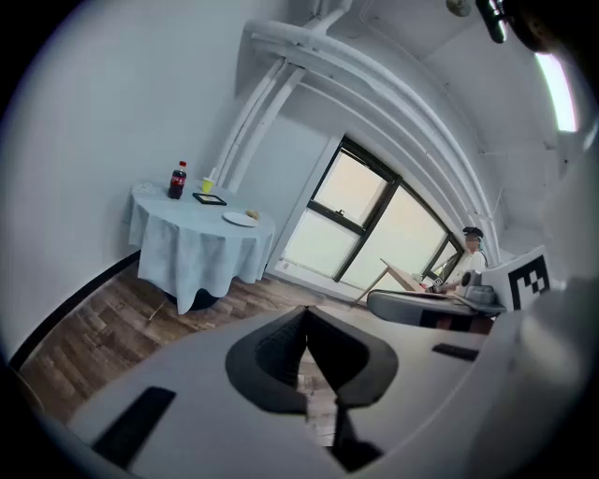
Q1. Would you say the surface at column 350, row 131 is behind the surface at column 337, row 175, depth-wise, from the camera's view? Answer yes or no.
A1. No

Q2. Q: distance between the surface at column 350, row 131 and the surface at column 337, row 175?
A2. About 0.517 meters apart.

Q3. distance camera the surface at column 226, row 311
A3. Looks like 0.919 meters.

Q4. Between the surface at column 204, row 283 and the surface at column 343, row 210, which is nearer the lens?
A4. The surface at column 204, row 283 is nearer.

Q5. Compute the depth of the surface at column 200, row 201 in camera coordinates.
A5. The depth is 0.582 meters.

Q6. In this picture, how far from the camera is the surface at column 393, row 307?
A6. The camera is 0.112 meters from the surface at column 393, row 307.

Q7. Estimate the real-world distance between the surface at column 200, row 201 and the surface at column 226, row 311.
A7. The distance is about 0.793 meters.

